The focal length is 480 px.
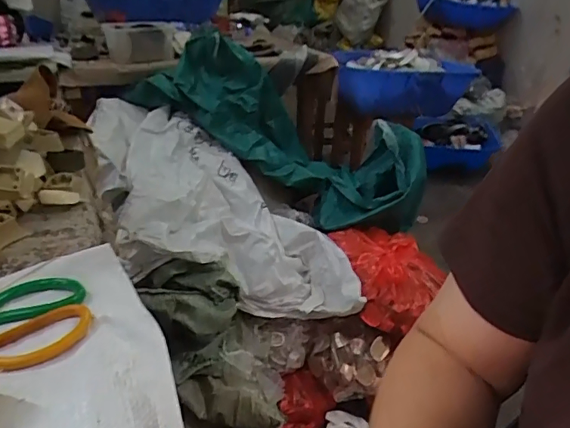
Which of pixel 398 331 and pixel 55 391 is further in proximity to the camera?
pixel 398 331

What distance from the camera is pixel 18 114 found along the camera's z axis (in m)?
0.635

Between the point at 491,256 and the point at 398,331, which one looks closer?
the point at 491,256

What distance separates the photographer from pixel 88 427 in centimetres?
32.0

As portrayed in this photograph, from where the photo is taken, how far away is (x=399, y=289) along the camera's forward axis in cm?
114.7

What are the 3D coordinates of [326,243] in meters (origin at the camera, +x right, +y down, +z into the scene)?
(0.106, 0.075, 1.212)

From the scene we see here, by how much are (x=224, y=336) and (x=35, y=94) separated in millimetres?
595

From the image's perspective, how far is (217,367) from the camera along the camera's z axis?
3.207ft

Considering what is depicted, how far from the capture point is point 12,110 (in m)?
0.632

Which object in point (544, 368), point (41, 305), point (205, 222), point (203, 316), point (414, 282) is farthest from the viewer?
point (414, 282)

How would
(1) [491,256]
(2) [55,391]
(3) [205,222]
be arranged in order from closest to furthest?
(1) [491,256] < (2) [55,391] < (3) [205,222]

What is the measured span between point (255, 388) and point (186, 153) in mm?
592

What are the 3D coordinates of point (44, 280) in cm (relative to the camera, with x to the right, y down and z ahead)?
(-22.5, 6.2, 44.8)

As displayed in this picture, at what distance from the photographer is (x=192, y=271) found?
37.32 inches

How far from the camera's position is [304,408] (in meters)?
1.144

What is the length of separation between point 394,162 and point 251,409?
2.842ft

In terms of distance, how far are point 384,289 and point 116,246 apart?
615 mm

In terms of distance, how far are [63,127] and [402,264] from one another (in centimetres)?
81.1

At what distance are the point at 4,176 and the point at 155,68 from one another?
3.169 ft

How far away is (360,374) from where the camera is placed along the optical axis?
3.607 ft

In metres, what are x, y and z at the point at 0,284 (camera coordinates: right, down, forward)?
(-0.267, 0.066, 0.451)

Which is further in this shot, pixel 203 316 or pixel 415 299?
pixel 415 299

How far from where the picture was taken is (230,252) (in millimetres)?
1068
